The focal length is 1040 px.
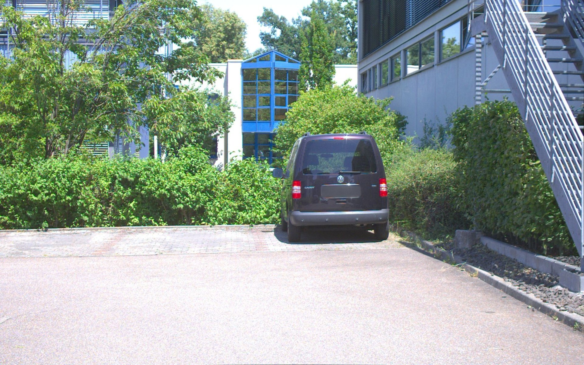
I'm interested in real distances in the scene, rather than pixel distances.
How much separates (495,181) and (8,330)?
724 cm

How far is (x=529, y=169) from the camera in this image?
1252cm

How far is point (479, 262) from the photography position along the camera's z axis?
45.4 feet

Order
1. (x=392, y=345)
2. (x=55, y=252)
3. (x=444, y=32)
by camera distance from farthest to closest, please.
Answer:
(x=444, y=32)
(x=55, y=252)
(x=392, y=345)

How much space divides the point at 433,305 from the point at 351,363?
3136 millimetres

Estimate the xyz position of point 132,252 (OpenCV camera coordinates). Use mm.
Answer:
(-2544, 1178, 16804)

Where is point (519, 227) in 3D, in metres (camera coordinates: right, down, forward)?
(2.91, 0.60, 13.17)

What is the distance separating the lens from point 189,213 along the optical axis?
867 inches

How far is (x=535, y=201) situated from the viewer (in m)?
12.3

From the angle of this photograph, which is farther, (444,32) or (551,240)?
(444,32)

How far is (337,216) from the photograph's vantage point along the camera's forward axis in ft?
56.4

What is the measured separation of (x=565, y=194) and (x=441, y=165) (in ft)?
19.7

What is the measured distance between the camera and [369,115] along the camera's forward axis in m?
28.7

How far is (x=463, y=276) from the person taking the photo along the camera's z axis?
13.2 meters

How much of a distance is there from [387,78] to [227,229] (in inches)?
818

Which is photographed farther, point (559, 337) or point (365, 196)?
point (365, 196)

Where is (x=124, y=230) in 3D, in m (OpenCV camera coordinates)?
(-3.35, 1.03, 21.07)

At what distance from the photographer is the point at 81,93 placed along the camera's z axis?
24.3 metres

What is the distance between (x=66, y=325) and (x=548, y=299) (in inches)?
189

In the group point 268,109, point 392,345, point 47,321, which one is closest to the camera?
point 392,345

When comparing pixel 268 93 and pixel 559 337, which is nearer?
pixel 559 337

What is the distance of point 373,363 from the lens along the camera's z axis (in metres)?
7.99

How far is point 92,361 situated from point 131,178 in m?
13.4
